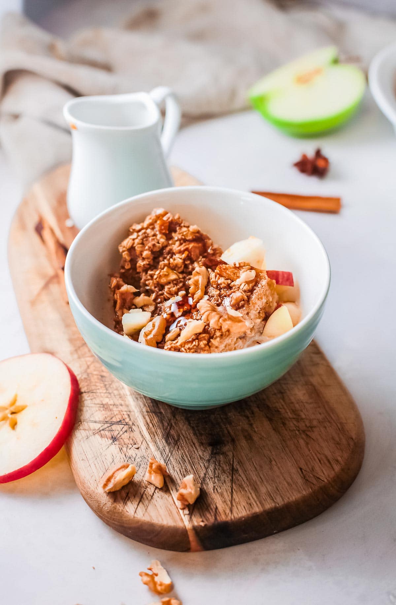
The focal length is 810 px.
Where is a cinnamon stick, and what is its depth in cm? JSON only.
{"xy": [304, 201], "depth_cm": 53.6}
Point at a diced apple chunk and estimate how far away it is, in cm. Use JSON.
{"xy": [246, 253], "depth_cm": 39.5}
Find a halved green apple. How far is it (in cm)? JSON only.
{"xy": [310, 93], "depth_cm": 60.5}
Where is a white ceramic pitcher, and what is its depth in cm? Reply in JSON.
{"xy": [118, 148], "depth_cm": 45.7}
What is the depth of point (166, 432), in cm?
38.2
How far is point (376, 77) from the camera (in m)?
0.577
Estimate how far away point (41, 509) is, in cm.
37.2
